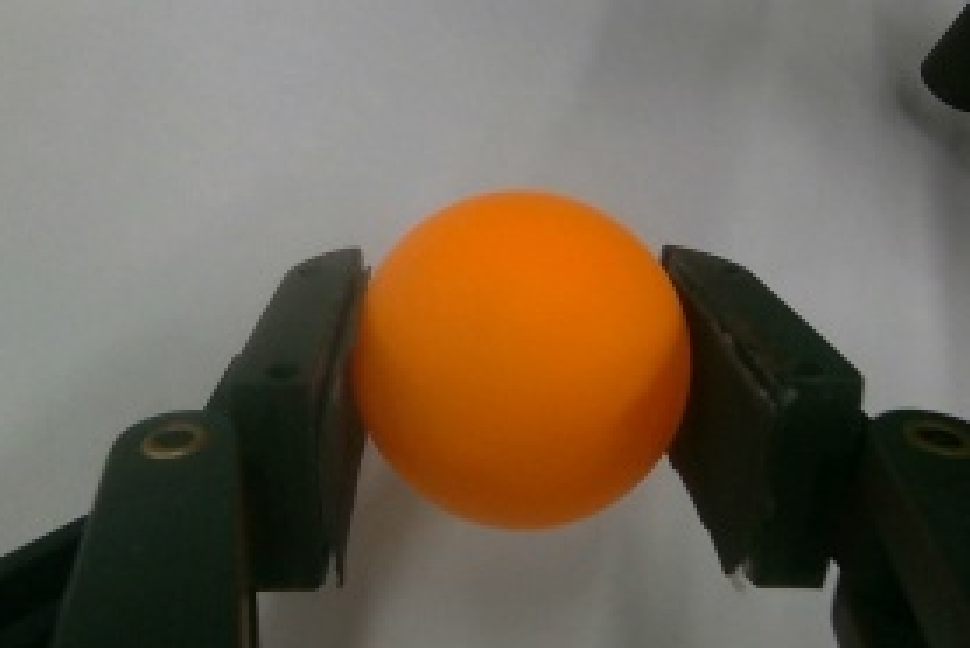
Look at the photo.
> Is the orange ball small enough across to fit a 20 millimetres opening? (yes/no)
no
